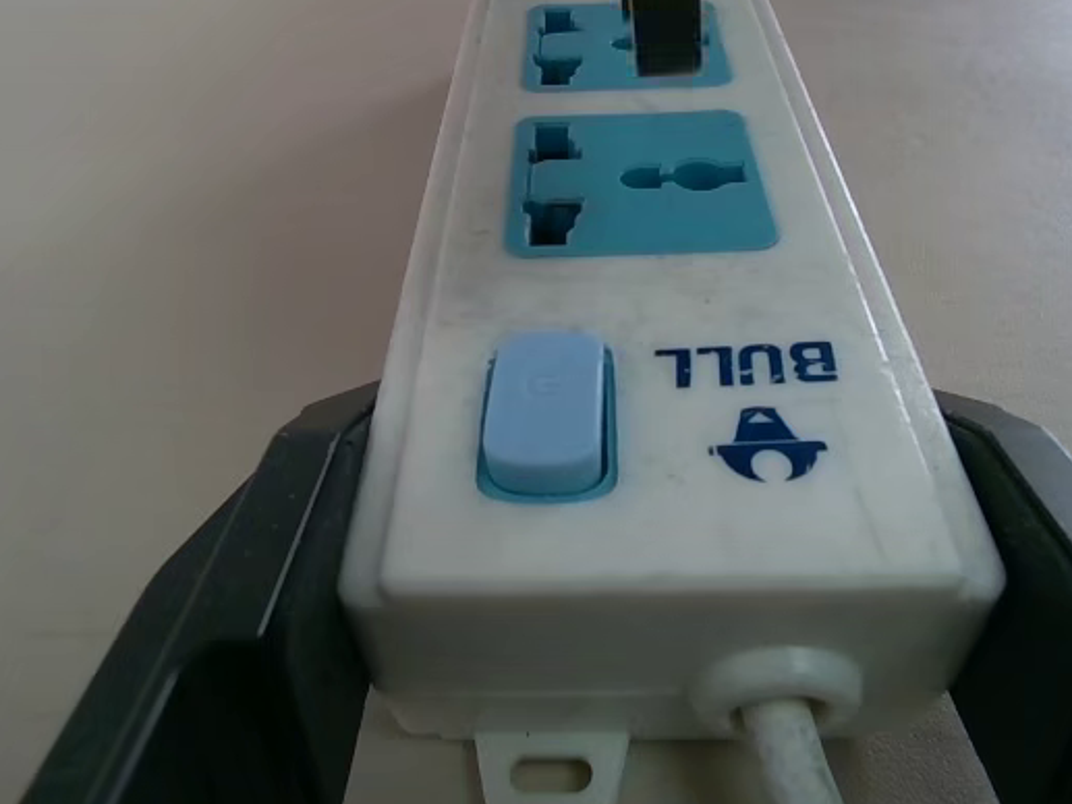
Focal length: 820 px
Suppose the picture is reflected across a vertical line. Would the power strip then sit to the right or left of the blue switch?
left

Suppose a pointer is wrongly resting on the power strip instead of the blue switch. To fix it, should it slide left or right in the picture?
left

